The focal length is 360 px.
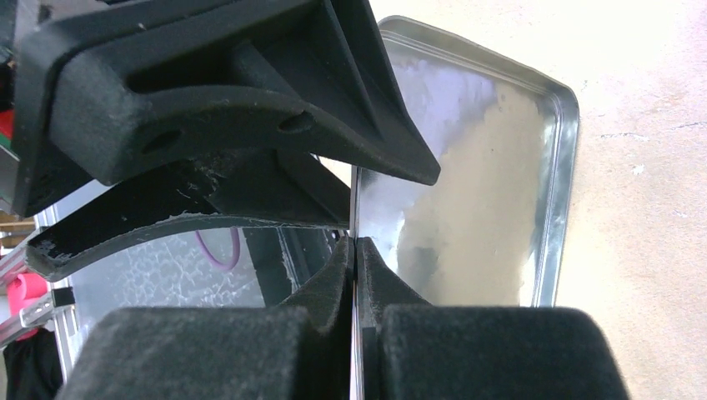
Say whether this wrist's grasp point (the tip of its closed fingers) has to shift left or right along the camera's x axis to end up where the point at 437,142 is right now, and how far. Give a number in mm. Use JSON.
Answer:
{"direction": "right", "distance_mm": 38}

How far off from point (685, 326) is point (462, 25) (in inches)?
10.64

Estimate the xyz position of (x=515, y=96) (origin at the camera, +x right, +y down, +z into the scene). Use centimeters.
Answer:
(8.8, -6.2, 20.4)

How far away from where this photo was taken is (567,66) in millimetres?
264

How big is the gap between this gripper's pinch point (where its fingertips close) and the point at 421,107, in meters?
0.069

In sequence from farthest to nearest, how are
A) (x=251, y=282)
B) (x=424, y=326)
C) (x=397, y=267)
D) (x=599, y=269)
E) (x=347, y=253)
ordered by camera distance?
(x=251, y=282) → (x=599, y=269) → (x=397, y=267) → (x=347, y=253) → (x=424, y=326)

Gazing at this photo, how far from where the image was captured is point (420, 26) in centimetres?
15.6

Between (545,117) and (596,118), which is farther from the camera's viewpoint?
(596,118)

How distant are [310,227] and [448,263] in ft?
0.238

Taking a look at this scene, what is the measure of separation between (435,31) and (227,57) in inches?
4.40

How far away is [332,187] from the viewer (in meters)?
0.171

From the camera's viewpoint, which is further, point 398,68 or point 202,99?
point 398,68

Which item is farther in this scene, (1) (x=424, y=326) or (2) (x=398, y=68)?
(2) (x=398, y=68)

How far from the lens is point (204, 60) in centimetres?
7.3

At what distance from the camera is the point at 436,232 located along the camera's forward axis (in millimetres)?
175

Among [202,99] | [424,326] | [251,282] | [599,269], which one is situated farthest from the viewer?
[251,282]

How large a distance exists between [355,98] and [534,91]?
0.141m

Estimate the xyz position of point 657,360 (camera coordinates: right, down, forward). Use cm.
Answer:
(19.8, 10.3, 23.8)

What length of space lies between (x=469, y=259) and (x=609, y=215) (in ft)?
0.430

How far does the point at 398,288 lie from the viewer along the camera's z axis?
3.55 inches

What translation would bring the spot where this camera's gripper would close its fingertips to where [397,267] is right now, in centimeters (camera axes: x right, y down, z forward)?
(1.8, 1.3, 1.4)

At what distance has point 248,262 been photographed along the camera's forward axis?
1.326 ft

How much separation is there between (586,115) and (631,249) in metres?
0.098

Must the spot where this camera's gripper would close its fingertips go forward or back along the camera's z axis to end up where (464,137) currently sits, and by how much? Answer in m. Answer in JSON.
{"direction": "forward", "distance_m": 0.033}

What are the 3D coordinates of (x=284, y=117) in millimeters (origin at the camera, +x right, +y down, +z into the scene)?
(-18, -21, 88)

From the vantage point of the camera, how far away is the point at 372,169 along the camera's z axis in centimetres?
12.8

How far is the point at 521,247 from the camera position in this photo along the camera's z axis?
8.47 inches
